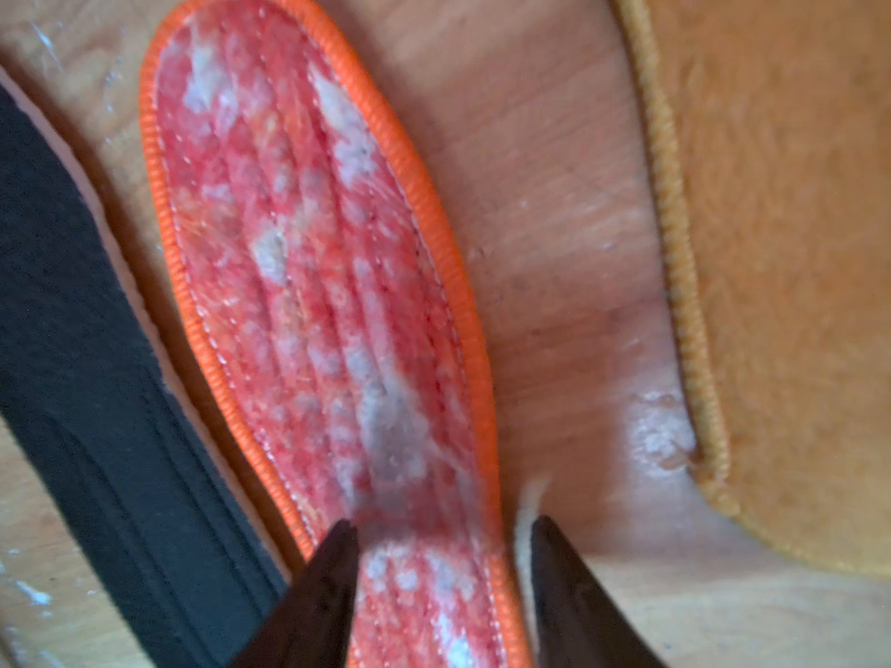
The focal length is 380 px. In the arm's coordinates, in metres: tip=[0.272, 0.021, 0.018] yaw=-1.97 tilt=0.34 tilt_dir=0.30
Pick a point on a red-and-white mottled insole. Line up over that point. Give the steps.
Red-and-white mottled insole: pixel (314, 284)
Spot straight below the gripper: (444, 539)
Offset right in the image ≈ -0.028 m
Offset up in the image ≈ 0.060 m
Image right, in the arm's axes = (cos(yaw), sin(yaw)) = (cos(-1.97), sin(-1.97)) = (-0.389, -0.921)
Image up, in the arm's axes = (-sin(yaw), cos(yaw)) = (0.921, -0.389)
Move = offset right * image right + offset up * image up = -0.028 * (-0.389, -0.921) + 0.060 * (0.921, -0.389) = (0.066, 0.002) m
Goal = tip + move = (0.272, 0.021) + (0.066, 0.002) = (0.338, 0.023) m
Length of the move = sqrt(0.066^2 + 0.002^2) = 0.066 m
Lined up to begin with (within 0.02 m)? 0.066 >= 0.02, so no
